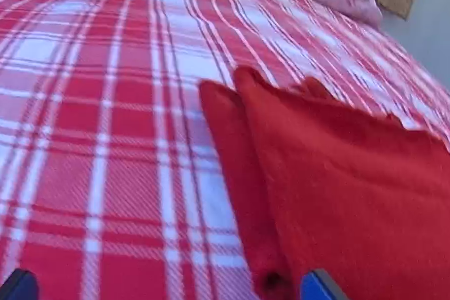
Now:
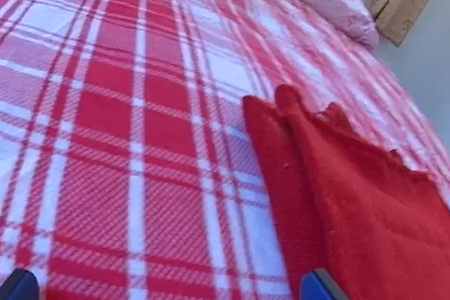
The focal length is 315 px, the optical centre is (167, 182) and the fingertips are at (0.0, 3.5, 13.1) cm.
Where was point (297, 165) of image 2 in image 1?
[246, 130]
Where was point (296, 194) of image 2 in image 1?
[244, 155]
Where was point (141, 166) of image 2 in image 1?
[106, 151]
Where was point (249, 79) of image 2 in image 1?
[218, 69]
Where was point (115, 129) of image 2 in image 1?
[87, 126]
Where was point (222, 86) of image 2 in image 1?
[188, 79]
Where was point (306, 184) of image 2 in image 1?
[251, 144]
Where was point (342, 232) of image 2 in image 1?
[285, 180]
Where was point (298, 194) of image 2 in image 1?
[246, 155]
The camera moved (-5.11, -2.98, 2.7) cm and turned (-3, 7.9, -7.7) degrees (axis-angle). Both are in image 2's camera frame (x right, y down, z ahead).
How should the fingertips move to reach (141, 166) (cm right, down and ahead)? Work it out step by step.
Same point in image 1: (106, 151)
Lens distortion: small
With the camera's turn undone = (106, 151) rotated by (3, -7.9, 7.7) degrees = (65, 122)
Parallax in x = 65 - 141 = -76 px
Pixels from centre = 65 - 167 = -102 px
Depth = (focal length * move right - pixels from centre * move ahead) / parallax = (315 * (-5.11) - (-102) * 2.7) / (-76) = (-1609.65 - (-275.4)) / (-76) = -1334.25 / (-76) = 17.6 cm
Right of the camera = (x - centre x) * depth / focal length = (141 - 167) * 17.6 / 315 = -1.5 cm
Down from the camera = (y - centre y) * depth / focal length = (166 - 182) * 17.6 / 315 = -0.9 cm
From the fingertips = (right, down, depth) - fingertips = (-1.5, -0.9, 17.6) - (0.0, 3.5, 13.1) = (-1.5, -4.4, 4.5) cm
Would the fingertips close on that exact spot? no
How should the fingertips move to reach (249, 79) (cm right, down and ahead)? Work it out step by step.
Same point in image 1: (218, 69)
Lens distortion: small
With the camera's turn undone = (218, 69) rotated by (3, -7.9, 7.7) degrees = (191, 57)
Parallax in x = 191 - 249 = -58 px
Pixels from centre = 191 - 167 = 24 px
Depth = (focal length * move right - pixels from centre * move ahead) / parallax = (315 * (-5.11) - 24 * 2.7) / (-58) = (-1609.65 - 64.8) / (-58) = -1674.45 / (-58) = 28.9 cm
Right of the camera ≈ 8.0 cm
Down from the camera ≈ -10.1 cm
From the fingertips = (right, down, depth) - fingertips = (8.0, -10.1, 28.9) - (0.0, 3.5, 13.1) = (8.0, -13.6, 15.8) cm
Would the fingertips close on that exact spot? no
